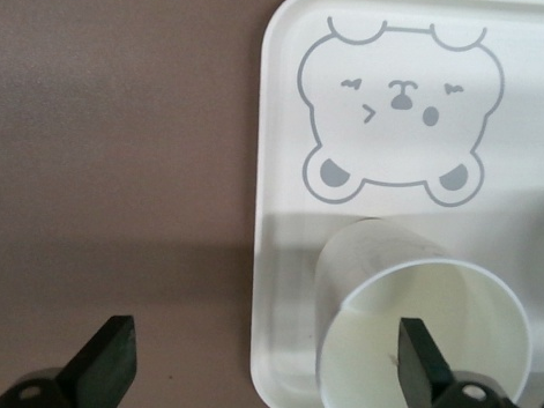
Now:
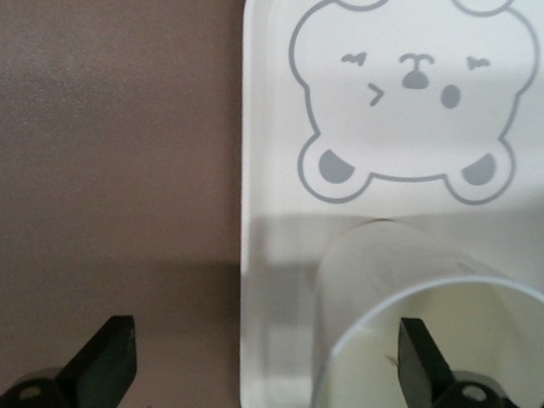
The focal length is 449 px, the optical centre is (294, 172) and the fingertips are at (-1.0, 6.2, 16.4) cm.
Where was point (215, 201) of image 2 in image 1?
[233, 200]
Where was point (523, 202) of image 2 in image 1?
[491, 205]
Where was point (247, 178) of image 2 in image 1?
[261, 181]
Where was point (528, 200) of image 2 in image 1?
[494, 203]
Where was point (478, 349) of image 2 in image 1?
[448, 325]
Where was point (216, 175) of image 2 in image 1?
[234, 177]
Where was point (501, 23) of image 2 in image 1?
[473, 57]
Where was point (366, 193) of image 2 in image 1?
[359, 195]
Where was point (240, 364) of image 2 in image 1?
[251, 339]
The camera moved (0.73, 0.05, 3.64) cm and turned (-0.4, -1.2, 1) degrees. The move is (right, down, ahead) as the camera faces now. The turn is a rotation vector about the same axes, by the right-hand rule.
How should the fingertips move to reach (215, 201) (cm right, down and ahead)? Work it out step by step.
Same point in image 1: (233, 200)
Lens distortion: small
With the camera's turn undone = (233, 200) rotated by (0.4, 1.2, -1) degrees = (243, 198)
Disparity in x = 243 − 215 = 28 px
Pixels from centre = 243 − 294 = -51 px
Depth = (focal length × move right − pixels from centre × move ahead) / disparity = (449 × 0.73 − (-51) × 3.64) / 28 = (327.77 − (-185.64)) / 28 = 513.41 / 28 = 18.3 cm
Right of the camera = (x − centre x) × depth / focal length = (215 − 294) × 18.3 / 449 = -3.2 cm
Down from the camera = (y − centre y) × depth / focal length = (201 − 172) × 18.3 / 449 = 1.2 cm
From the fingertips = (right, down, depth) − fingertips = (-3.2, 1.2, 18.3) − (-1.0, 6.2, 16.4) = (-2.2, -5.0, 1.9) cm
Would closing now pinch that exact spot? no
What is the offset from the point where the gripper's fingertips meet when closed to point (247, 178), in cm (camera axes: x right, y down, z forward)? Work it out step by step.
Same point in image 1: (261, 181)
Lens distortion: small
With the camera's turn undone = (261, 181) rotated by (0.4, 1.2, -1) degrees = (271, 178)
Disparity in x = 271 − 247 = 24 px
Pixels from centre = 271 − 294 = -23 px
Depth = (focal length × move right − pixels from centre × move ahead) / disparity = (449 × 0.73 − (-23) × 3.64) / 24 = (327.77 − (-83.72)) / 24 = 411.49 / 24 = 17.1 cm
Right of the camera = (x − centre x) × depth / focal length = (247 − 294) × 17.1 / 449 = -1.8 cm
Down from the camera = (y − centre y) × depth / focal length = (178 − 172) × 17.1 / 449 = 0.2 cm
From the fingertips = (right, down, depth) − fingertips = (-1.8, 0.2, 17.1) − (-1.0, 6.2, 16.4) = (-0.8, -6.0, 0.7) cm
Would closing now pinch that exact spot? no
